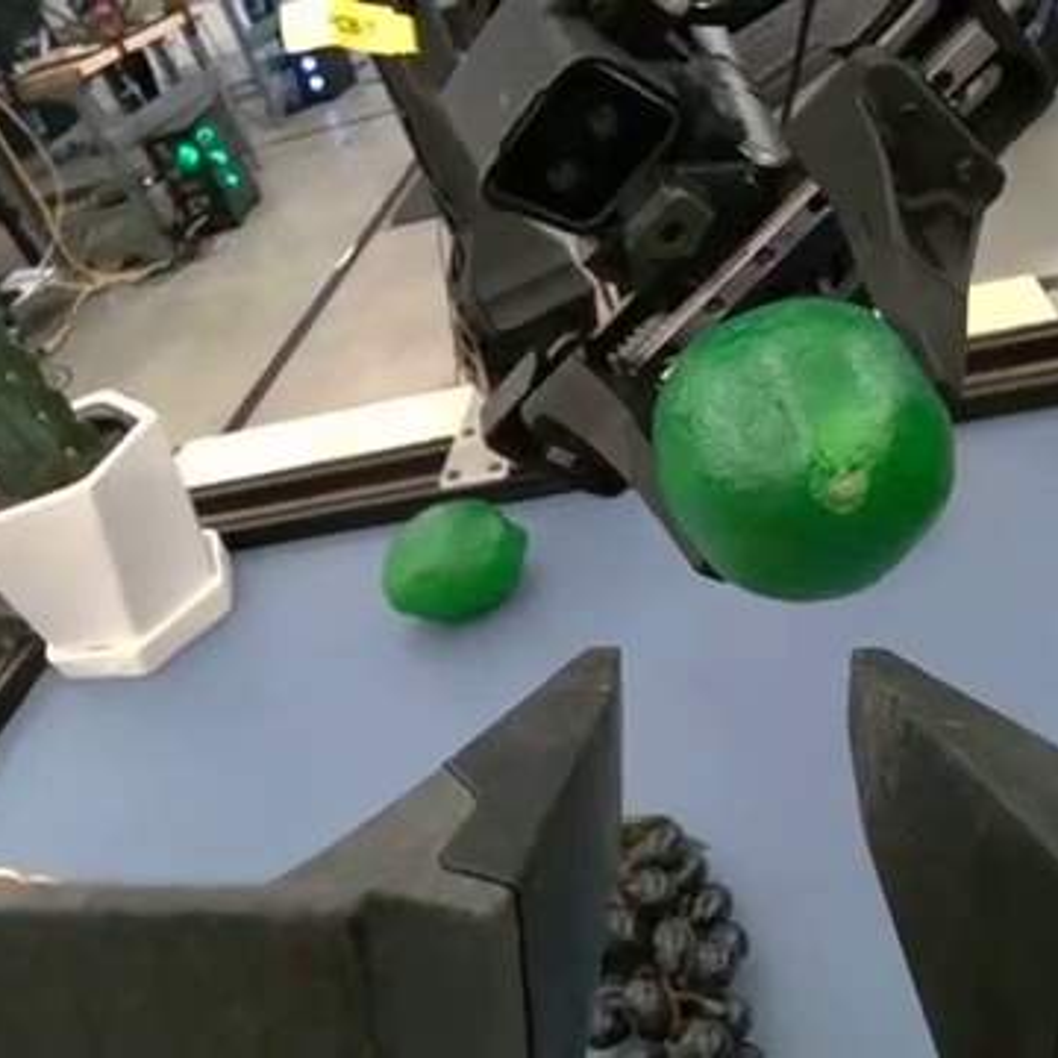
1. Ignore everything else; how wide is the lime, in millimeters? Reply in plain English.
I'd put it at 59 millimeters.
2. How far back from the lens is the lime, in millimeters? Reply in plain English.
Roughly 183 millimeters.
